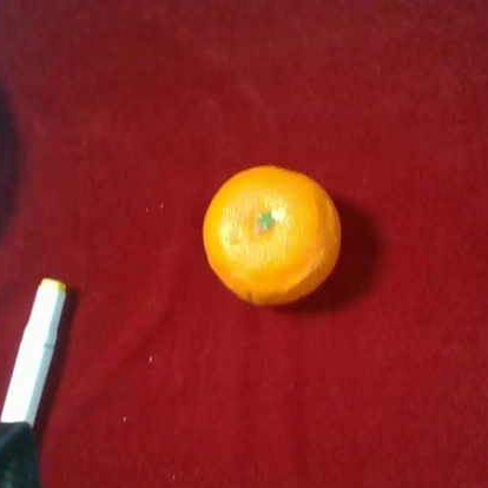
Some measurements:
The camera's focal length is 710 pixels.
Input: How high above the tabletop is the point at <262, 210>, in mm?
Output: 54 mm
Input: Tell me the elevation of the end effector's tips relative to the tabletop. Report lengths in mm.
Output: 276 mm
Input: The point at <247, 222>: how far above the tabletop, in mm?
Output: 53 mm
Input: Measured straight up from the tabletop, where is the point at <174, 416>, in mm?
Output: 0 mm
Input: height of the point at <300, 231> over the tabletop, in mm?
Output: 53 mm
